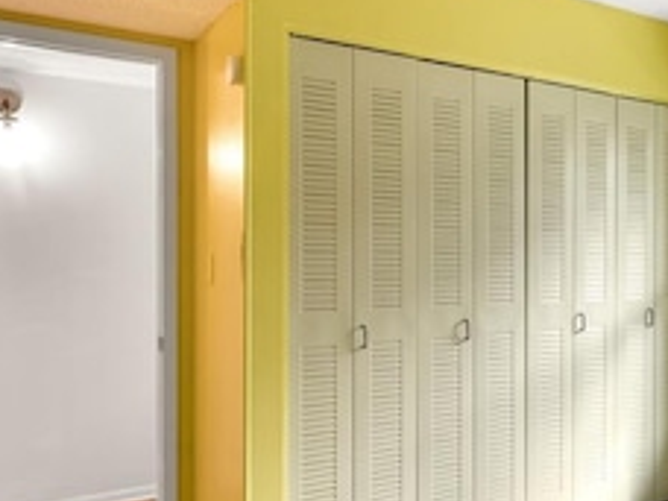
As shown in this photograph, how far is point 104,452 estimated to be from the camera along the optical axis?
15.1 feet

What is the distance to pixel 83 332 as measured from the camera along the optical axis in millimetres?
4602

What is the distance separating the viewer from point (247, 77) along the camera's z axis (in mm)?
2849

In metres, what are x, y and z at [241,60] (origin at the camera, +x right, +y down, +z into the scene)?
(-0.28, -0.66, 2.88)

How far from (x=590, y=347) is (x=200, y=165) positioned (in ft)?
6.20

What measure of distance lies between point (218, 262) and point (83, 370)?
1.76 m

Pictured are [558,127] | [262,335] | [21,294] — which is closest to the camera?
[262,335]

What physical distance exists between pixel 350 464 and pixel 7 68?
279cm

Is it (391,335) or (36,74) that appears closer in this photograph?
(391,335)

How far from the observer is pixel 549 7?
3354 millimetres

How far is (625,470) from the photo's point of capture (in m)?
3.58

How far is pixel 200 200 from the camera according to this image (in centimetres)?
342

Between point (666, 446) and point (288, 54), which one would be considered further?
point (666, 446)

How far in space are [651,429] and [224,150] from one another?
7.93 feet

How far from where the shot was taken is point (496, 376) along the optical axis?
3.27 meters

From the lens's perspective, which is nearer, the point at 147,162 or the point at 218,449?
the point at 218,449

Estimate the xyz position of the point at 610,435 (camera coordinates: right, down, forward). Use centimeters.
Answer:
(135, 90, 354)

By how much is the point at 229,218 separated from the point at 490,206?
1.05 meters

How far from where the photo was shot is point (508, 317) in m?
3.29

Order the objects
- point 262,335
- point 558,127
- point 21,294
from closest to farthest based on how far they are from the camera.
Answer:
point 262,335 < point 558,127 < point 21,294

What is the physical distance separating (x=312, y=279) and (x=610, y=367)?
1579 mm

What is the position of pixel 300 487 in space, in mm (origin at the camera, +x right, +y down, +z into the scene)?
(-87, 866, 2943)

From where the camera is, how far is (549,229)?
3.38 m
